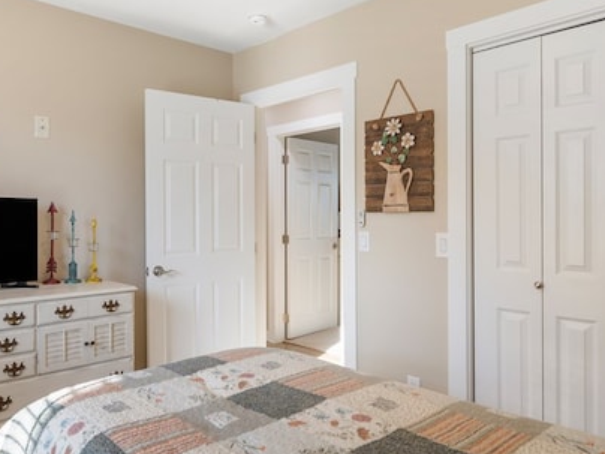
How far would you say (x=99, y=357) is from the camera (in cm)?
249

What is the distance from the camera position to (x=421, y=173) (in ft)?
8.86

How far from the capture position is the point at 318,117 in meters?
4.06

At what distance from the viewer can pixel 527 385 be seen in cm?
244

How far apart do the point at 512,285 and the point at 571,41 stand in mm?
1148

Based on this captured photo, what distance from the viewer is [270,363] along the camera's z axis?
174cm

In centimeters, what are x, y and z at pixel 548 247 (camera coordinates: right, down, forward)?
(112, 9, 236)

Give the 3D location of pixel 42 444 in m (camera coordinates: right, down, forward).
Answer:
(-0.69, 0.58, 1.20)

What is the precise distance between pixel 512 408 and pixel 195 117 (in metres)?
2.50

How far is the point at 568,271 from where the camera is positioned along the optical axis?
2320mm

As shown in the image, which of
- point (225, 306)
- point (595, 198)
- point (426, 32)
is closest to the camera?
point (595, 198)

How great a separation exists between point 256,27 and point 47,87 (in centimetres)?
145

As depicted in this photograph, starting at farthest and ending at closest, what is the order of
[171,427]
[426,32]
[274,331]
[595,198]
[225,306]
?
[274,331]
[225,306]
[426,32]
[595,198]
[171,427]

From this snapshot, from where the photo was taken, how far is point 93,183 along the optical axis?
115 inches

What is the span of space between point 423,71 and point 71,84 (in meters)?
2.11

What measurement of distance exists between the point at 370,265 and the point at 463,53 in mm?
1265

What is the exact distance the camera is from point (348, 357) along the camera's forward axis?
304cm

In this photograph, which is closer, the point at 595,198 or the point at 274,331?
the point at 595,198

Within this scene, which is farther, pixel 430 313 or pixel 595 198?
pixel 430 313

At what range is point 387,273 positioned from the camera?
286 centimetres

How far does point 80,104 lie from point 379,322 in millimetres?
2300

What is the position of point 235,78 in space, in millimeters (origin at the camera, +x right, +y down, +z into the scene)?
(-548, -1203, 3764)

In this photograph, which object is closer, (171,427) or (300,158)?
(171,427)
